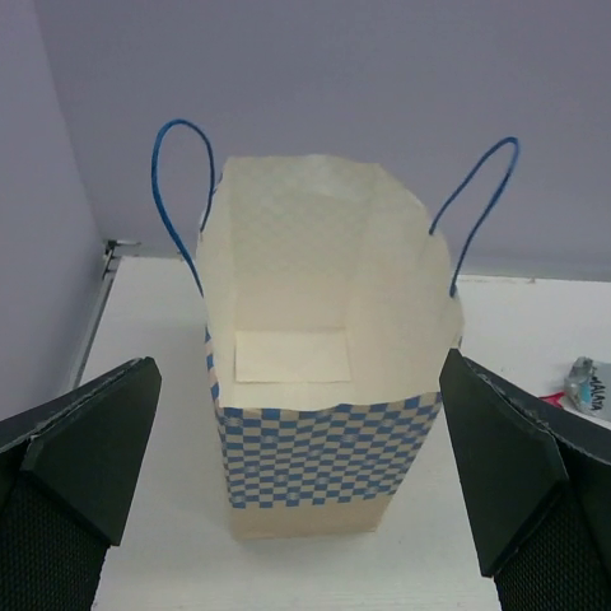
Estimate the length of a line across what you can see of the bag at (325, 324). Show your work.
Real span ≈ 38.2 cm
Opposite edges: (314, 534), (334, 156)
Span in the image = √((334 - 314)² + (534 - 156)²) = 379 px
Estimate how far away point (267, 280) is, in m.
0.615
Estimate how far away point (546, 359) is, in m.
0.706
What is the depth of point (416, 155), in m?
0.685
